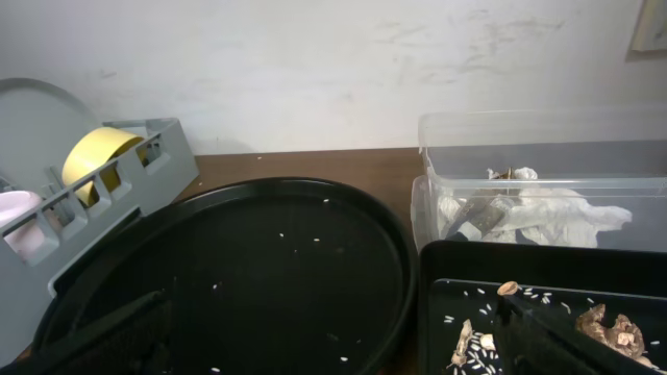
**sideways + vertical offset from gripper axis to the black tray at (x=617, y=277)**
24.2 centimetres right, then 11.6 centimetres down

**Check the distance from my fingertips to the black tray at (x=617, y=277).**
31.0 centimetres

